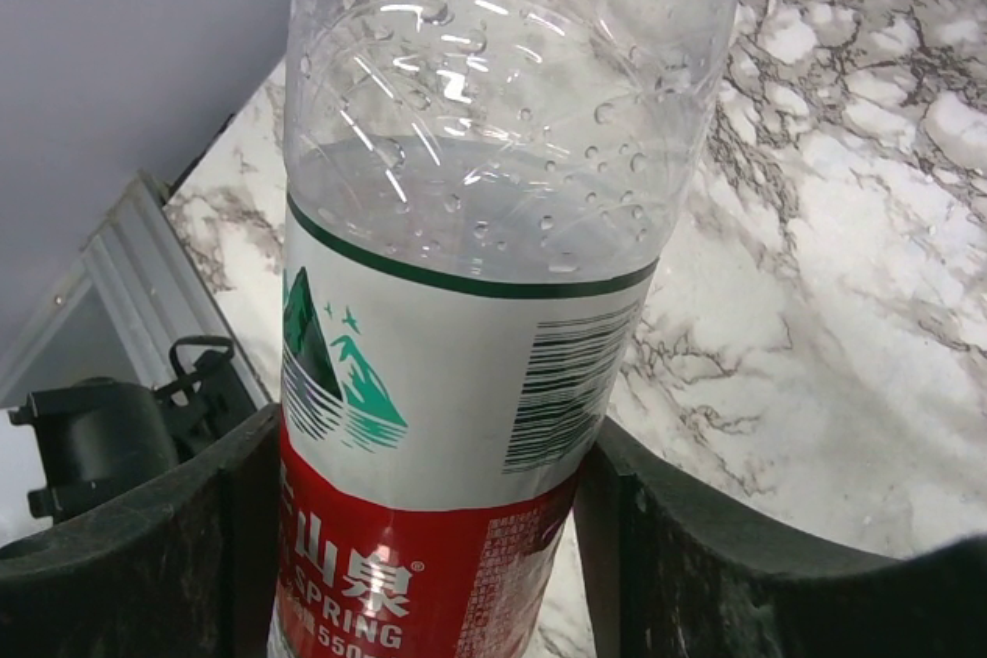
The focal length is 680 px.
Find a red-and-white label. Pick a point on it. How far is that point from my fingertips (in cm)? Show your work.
Where the fingertips would meet: at (429, 417), depth ≈ 14.9 cm
Red-and-white label: at (448, 371), depth ≈ 8.6 cm
Ahead = object depth − fingertip depth = 8.6 − 14.9 = -6.3 cm
Right of the fingertips ≈ 0.5 cm
Down from the fingertips ≈ -1.3 cm
Distance = √(ahead² + right² + down²) = √((-6.3)² + 0.5² + (-1.3)²) = 6.5 cm
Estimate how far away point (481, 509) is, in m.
0.098
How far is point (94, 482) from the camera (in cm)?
31.6
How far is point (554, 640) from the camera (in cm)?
33.6
